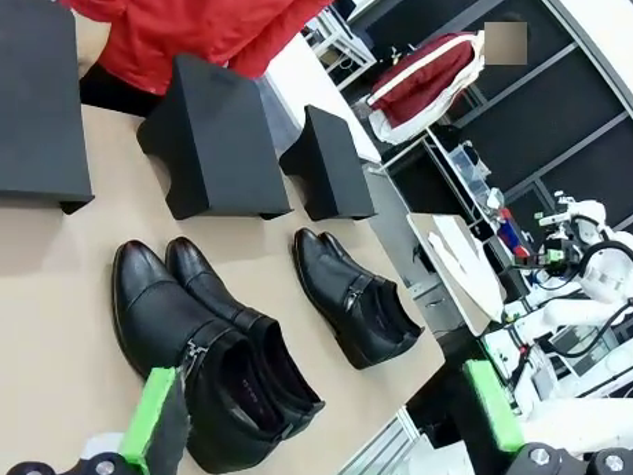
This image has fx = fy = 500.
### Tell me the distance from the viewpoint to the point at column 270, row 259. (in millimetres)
About 811 millimetres.

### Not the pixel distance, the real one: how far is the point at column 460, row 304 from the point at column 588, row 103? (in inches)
Roughly 141.8 inches in a straight line.

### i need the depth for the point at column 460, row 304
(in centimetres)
203.1 centimetres from the camera.

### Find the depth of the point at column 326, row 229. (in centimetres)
Somewhere near 104.6 centimetres.

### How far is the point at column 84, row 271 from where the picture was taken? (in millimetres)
It's roughly 492 millimetres from the lens.

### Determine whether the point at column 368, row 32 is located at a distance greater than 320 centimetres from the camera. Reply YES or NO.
YES.

